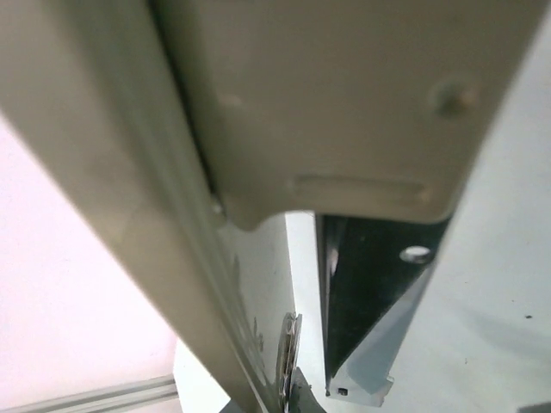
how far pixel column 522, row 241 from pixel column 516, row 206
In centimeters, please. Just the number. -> 1.3
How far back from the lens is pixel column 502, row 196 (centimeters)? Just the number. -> 12.8
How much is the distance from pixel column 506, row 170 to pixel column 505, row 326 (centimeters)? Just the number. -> 6.2
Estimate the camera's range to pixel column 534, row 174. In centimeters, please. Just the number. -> 11.8
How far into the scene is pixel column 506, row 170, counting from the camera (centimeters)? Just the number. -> 12.6
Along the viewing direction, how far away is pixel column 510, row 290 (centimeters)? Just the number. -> 12.9
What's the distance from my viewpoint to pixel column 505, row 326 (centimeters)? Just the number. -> 13.2
